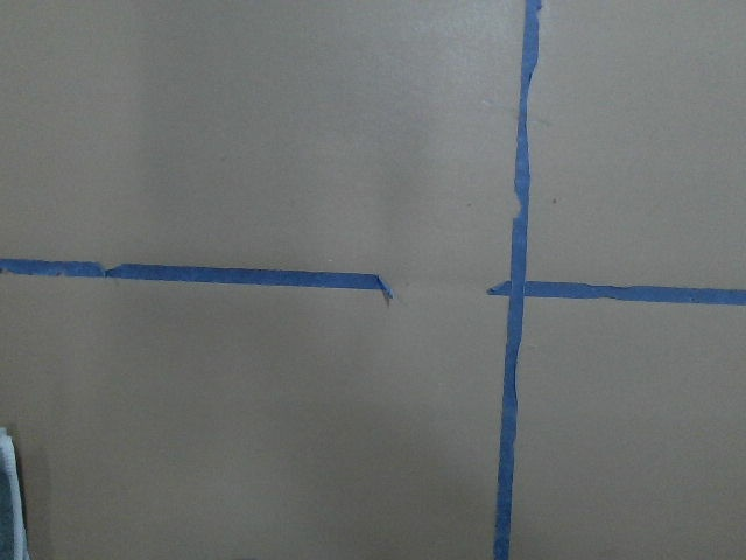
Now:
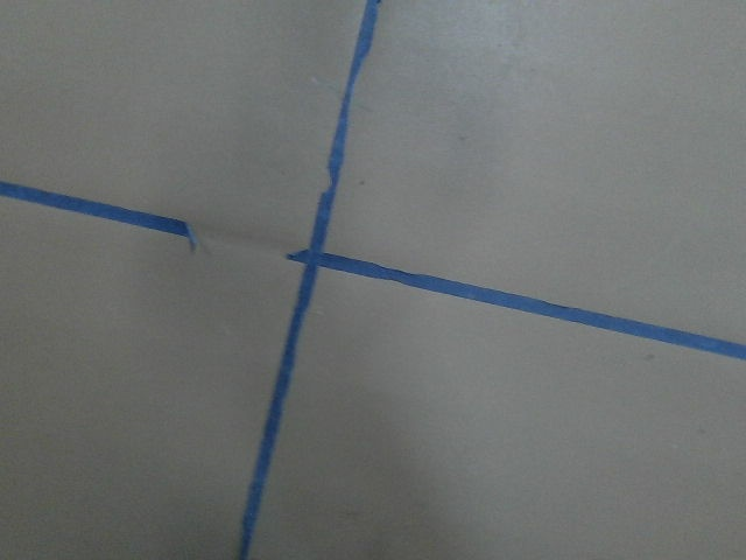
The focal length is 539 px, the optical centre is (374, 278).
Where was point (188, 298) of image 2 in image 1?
[391, 355]
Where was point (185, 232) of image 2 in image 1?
[377, 285]
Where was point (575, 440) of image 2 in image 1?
out of view
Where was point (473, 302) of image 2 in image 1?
[695, 305]
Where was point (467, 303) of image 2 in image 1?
[689, 307]
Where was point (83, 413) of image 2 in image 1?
[300, 498]
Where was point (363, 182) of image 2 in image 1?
[555, 199]
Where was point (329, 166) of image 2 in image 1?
[516, 189]
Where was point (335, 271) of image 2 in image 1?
[542, 298]
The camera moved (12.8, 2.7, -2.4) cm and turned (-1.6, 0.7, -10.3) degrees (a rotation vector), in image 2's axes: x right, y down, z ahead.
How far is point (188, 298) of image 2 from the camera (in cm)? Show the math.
Same point in image 1: (391, 355)
Lens distortion: small
Corrected for the turn = (391, 355) rotated by (1.6, -0.7, 10.3) degrees = (372, 341)
Shift in x = 372 - 188 = 184 px
Pixels from centre = 372 - 374 = -2 px
Depth = (focal length * move right - pixels from centre * move ahead) / shift = (539 * 12.8 - (-2) * (-2.4)) / 184 = (6899.2 - 4.8) / 184 = 6894.4 / 184 = 37.5 cm
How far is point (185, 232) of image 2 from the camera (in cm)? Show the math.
Same point in image 1: (377, 285)
Lens distortion: small
Corrected for the turn = (377, 285) rotated by (1.6, -0.7, 10.3) degrees = (370, 270)
Shift in x = 370 - 185 = 185 px
Pixels from centre = 370 - 374 = -4 px
Depth = (focal length * move right - pixels from centre * move ahead) / shift = (539 * 12.8 - (-4) * (-2.4)) / 185 = (6899.2 - 9.6) / 185 = 6889.6 / 185 = 37.2 cm
